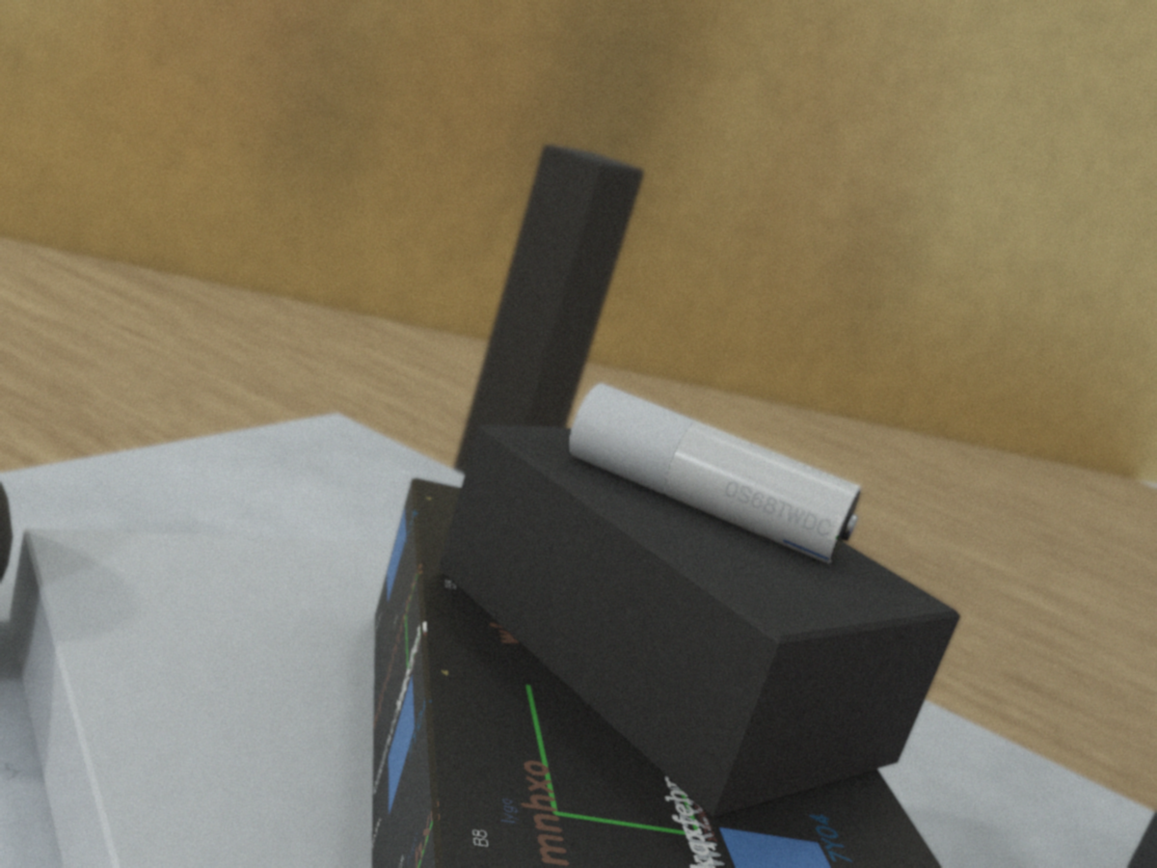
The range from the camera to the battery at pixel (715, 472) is 20cm.
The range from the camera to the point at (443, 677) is 19cm.
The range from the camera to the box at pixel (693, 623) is 18cm.
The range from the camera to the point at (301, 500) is 40cm.
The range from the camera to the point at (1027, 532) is 313cm.
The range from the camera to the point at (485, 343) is 334cm.
